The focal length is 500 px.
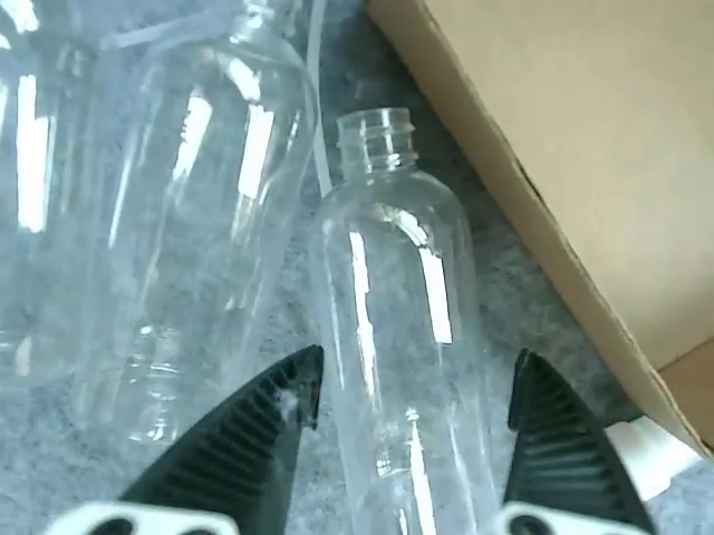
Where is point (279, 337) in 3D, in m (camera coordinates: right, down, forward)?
(-0.027, 0.020, 0.148)

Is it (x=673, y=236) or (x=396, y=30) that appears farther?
(x=673, y=236)

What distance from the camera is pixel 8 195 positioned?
0.448ft

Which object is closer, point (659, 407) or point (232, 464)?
point (232, 464)

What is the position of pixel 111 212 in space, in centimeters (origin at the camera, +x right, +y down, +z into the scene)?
(-7.1, -1.5, 13.9)

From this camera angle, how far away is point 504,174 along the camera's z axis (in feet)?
0.397

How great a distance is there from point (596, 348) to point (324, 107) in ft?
0.353

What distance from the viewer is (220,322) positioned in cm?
14.6

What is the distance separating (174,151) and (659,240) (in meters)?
0.143

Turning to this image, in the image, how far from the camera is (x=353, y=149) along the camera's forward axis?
14.0cm

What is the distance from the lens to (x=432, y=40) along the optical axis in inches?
4.21

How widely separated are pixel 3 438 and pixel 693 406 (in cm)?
19.8

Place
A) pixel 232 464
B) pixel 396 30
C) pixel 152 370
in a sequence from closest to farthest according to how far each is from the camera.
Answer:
pixel 232 464 → pixel 396 30 → pixel 152 370

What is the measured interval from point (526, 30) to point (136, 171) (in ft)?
0.374

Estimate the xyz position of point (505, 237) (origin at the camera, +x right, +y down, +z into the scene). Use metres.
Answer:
(0.040, -0.009, 0.150)

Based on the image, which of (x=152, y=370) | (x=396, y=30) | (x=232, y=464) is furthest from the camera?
(x=152, y=370)

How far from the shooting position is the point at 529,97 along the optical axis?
14.3cm

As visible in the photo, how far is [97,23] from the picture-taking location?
13.2 centimetres

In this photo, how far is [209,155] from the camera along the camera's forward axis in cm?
13.9

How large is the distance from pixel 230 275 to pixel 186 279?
0.012 metres

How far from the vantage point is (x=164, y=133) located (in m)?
0.138

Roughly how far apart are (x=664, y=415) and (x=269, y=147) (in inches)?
5.06

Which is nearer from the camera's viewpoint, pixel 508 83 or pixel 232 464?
pixel 232 464
